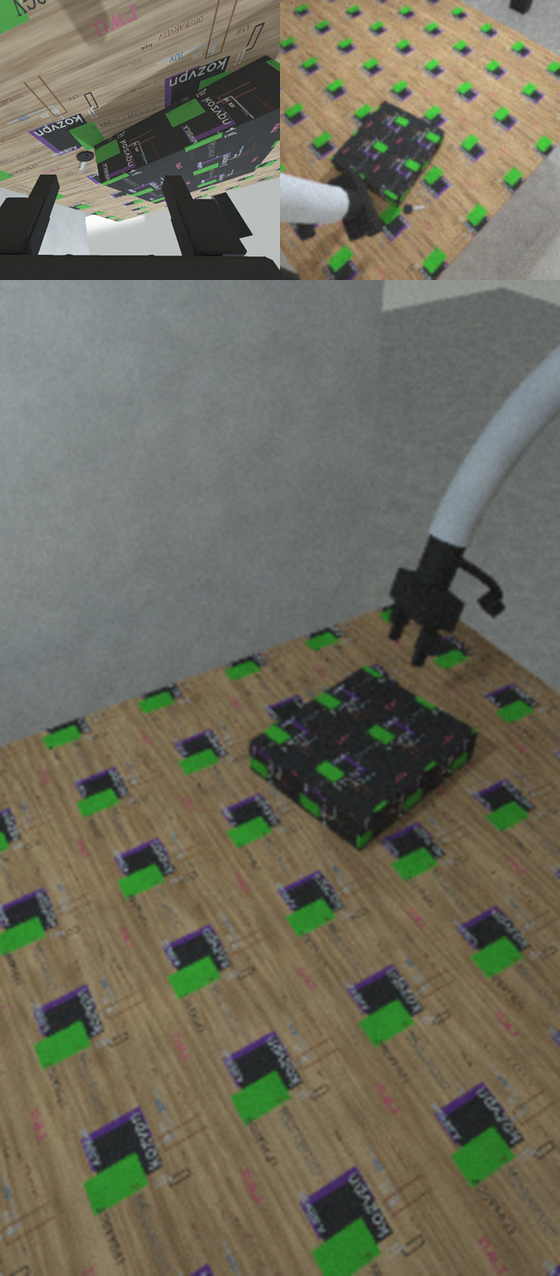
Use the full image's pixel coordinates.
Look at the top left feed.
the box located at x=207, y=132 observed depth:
16 cm.
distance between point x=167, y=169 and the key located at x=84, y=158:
12 cm.
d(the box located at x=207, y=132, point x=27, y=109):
17 cm.
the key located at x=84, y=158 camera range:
22 cm.
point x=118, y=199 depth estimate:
48 cm.
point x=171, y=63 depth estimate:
15 cm.
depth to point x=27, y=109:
13 cm.
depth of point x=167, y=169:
20 cm.
